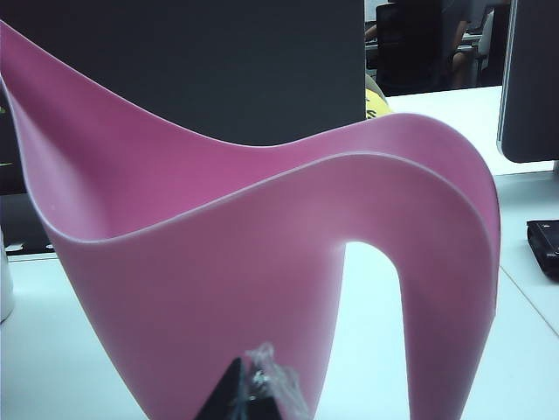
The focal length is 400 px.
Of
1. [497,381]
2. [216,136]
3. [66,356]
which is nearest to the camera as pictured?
[497,381]

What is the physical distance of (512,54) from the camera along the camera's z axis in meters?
0.537

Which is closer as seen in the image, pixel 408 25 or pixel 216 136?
pixel 216 136

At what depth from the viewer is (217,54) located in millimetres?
524

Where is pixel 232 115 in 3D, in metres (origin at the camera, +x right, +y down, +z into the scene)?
(-0.072, -0.131, 0.556)

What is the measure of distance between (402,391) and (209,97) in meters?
0.428

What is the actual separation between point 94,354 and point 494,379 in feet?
1.062

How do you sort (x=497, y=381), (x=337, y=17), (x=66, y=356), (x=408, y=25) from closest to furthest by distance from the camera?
(x=497, y=381), (x=66, y=356), (x=337, y=17), (x=408, y=25)

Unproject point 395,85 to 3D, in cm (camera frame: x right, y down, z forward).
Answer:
(87.5, -97.4, 315.2)

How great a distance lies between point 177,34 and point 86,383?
41.7cm

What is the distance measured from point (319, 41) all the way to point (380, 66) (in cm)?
290.7

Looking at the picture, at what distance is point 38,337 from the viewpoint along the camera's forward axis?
0.379 metres

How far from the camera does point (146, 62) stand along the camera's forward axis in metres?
0.537

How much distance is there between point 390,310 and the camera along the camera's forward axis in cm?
36.5

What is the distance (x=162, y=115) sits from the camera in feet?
1.839

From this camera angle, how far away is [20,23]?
1.773 ft

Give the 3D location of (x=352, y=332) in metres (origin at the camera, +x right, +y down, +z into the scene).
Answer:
(0.058, 0.107, 0.342)

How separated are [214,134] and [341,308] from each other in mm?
322

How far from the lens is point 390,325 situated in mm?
347

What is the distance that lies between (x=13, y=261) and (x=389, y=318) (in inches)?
19.02

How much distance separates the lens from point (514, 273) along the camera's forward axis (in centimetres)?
39.6

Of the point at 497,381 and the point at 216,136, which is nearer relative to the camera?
the point at 497,381

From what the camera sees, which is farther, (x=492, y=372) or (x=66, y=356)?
(x=66, y=356)
